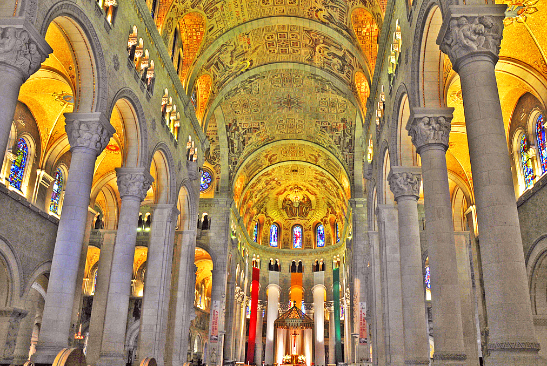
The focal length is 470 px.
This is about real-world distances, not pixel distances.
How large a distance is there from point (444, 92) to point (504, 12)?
376 centimetres

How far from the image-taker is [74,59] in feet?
43.8

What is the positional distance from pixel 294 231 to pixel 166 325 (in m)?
32.7

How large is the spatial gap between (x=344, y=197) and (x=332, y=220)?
439 inches

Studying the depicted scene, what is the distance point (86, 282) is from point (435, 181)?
89.6 feet

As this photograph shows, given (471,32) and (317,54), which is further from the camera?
(317,54)

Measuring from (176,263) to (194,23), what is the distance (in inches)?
457

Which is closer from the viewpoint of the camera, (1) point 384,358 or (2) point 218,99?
(1) point 384,358

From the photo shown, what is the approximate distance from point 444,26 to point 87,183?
989cm

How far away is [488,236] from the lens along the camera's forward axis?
7.96 metres

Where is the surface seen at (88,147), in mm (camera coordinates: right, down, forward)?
(-5280, -1010, 13315)

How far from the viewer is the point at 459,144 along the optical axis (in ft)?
77.7

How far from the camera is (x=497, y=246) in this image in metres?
7.81

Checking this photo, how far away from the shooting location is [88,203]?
13.1m

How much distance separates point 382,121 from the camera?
19618 mm

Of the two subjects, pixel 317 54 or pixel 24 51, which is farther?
pixel 317 54

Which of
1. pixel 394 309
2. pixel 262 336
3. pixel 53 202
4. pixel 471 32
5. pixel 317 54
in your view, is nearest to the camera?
pixel 471 32

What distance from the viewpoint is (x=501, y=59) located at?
56.5 feet

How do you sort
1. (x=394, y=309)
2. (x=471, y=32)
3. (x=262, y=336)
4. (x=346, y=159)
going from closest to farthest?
1. (x=471, y=32)
2. (x=394, y=309)
3. (x=346, y=159)
4. (x=262, y=336)

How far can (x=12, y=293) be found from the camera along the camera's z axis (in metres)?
18.1

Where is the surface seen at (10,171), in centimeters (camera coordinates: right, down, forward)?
(-1105, -49, 1961)

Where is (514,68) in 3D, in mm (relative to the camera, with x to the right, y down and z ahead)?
(8967, -4277, 17406)

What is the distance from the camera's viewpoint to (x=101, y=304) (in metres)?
20.8
